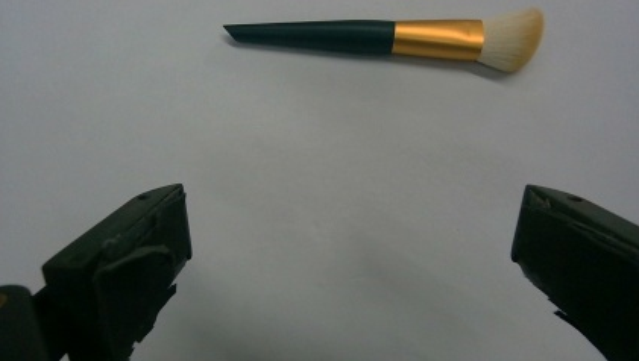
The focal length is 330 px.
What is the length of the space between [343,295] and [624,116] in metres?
0.171

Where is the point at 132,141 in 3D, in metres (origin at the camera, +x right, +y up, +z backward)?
(-0.103, 0.021, -0.180)

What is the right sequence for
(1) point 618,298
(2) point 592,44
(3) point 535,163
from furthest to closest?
(2) point 592,44
(3) point 535,163
(1) point 618,298

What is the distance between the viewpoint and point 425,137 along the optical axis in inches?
6.78

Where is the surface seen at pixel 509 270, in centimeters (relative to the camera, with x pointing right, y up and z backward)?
(8.6, -4.1, -14.9)

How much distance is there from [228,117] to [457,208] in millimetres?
129

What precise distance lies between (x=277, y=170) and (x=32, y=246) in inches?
5.05

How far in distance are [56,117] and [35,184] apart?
41mm

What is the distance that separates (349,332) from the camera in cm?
14.4

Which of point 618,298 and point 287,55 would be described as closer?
point 618,298

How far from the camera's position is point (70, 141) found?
183mm

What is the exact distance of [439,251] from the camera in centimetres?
15.3

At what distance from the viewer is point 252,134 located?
0.178 metres

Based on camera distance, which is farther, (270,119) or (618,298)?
(270,119)

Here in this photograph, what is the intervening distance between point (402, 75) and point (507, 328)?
0.135 meters

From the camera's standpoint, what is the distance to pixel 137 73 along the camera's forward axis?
19.5 centimetres

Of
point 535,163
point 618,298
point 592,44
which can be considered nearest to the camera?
point 618,298

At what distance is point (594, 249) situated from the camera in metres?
0.065

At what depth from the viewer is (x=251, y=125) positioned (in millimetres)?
180

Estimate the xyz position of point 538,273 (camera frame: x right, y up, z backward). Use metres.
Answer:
(0.053, -0.023, -0.080)

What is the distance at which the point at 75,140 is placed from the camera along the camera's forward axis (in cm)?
18.3

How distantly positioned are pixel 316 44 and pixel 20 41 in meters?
0.190

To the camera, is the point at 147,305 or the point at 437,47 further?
the point at 437,47
